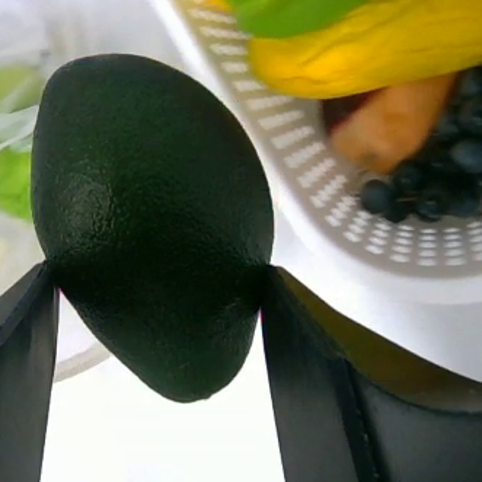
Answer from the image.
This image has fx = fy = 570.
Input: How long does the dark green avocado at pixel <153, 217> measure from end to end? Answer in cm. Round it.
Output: 8 centimetres.
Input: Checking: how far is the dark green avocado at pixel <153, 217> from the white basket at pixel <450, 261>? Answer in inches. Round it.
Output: 7 inches.
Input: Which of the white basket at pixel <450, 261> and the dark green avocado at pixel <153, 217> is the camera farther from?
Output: The white basket.
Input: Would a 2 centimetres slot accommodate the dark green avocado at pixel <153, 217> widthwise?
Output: Nope.
